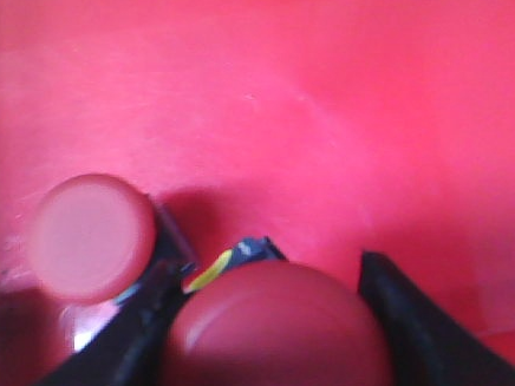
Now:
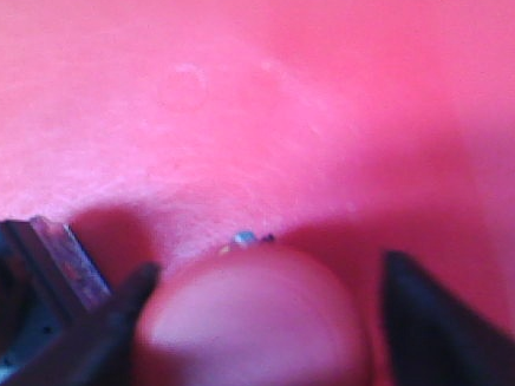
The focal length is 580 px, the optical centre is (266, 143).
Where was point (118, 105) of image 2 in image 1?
[197, 122]
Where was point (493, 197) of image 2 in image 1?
[453, 192]
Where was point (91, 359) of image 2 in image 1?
on the gripper
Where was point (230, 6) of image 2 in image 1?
[276, 56]
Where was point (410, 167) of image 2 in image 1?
[397, 170]
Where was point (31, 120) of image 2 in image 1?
[136, 131]
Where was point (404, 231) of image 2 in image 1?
[392, 213]
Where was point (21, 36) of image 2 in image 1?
[130, 72]
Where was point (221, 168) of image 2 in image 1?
[267, 167]
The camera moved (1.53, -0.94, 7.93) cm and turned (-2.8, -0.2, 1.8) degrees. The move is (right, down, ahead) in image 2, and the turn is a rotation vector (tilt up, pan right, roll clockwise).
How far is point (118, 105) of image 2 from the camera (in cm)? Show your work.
Match in image 1: (197, 122)
Lens distortion: small
With the camera's turn undone = (197, 122) rotated by (2.8, 0.2, -1.8) degrees = (198, 96)
Disparity in x = 198 - 118 = 80 px
Pixels from centre = 198 - 266 = -68 px
Depth = (focal length × move right - pixels from centre × move ahead) / disparity = (580 × 1.53 - (-68) × 7.93) / 80 = (887.4 - (-539.24)) / 80 = 1426.64 / 80 = 17.8 cm
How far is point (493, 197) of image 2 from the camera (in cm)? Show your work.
Match in image 1: (453, 192)
Lens distortion: small
With the camera's turn undone = (453, 192) rotated by (2.8, 0.2, -1.8) degrees = (456, 158)
Disparity in y = 158 - 197 = -39 px
Pixels from centre = 158 - 143 = 15 px
Depth = (focal length × move down - pixels from centre × move ahead) / disparity = (580 × (-0.94) - 15 × 7.93) / (-39) = (-545.2 - 118.95) / (-39) = -664.15 / (-39) = 17.0 cm
